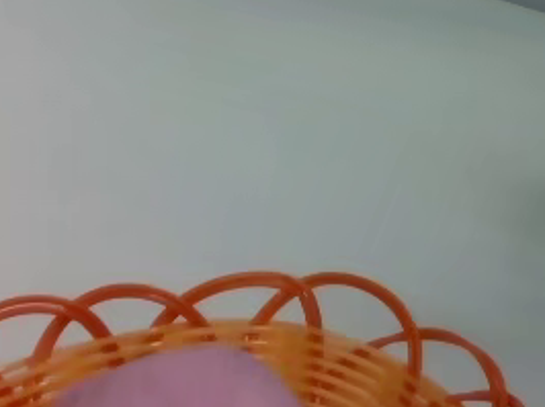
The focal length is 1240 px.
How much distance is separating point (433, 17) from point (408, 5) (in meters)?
0.021

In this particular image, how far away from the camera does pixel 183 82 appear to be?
0.571 m

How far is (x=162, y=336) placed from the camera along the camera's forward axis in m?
0.305

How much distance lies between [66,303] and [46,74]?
275 mm

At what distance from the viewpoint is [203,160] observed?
49.8 centimetres

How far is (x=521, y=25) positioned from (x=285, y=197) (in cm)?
33.3

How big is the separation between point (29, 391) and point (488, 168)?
0.298m

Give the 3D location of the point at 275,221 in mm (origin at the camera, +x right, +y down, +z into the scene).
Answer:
(1, 7, 460)

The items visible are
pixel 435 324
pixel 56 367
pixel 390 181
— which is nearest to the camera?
pixel 56 367

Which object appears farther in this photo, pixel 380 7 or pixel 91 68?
pixel 380 7

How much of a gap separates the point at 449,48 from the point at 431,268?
0.894ft

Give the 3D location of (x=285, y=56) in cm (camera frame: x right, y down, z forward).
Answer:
(0.6, -7.4, 62.8)

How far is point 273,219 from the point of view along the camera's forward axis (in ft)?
1.514

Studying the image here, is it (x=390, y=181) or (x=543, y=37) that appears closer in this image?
(x=390, y=181)

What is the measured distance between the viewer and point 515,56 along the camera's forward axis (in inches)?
27.41

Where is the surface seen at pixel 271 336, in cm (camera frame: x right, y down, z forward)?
(0.0, 3.3, 31.8)

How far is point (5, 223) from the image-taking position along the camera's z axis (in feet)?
1.400

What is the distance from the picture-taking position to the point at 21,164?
1.536 ft

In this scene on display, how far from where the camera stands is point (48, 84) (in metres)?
0.541

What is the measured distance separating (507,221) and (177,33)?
21.9 cm

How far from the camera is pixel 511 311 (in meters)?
0.427

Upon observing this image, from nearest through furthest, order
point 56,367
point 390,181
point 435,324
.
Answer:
1. point 56,367
2. point 435,324
3. point 390,181
